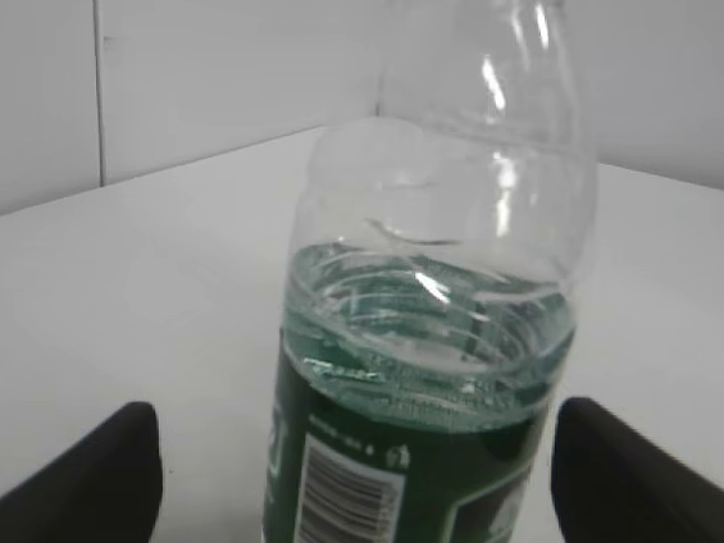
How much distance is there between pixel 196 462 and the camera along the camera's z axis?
0.682 ft

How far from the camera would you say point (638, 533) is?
0.091m

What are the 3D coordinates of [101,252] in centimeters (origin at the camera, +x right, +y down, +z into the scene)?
(-13.8, -1.0, 33.3)

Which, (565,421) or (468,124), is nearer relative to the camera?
(565,421)

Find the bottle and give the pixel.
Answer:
(432, 359)

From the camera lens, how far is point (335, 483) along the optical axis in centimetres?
12.4

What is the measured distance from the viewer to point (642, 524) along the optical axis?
3.55 inches

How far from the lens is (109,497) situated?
9.6 cm

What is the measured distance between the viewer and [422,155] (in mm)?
596

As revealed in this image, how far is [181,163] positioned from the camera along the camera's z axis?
48.6cm

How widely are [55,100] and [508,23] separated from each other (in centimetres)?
49.4

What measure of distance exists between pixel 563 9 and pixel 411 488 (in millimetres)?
659

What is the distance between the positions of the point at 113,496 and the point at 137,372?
157 mm

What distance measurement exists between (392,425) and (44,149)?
34.0 centimetres

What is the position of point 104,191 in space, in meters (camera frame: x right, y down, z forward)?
(-0.169, -0.053, 0.409)

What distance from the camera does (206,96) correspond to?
1.593 ft

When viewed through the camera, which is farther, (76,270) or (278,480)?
(76,270)
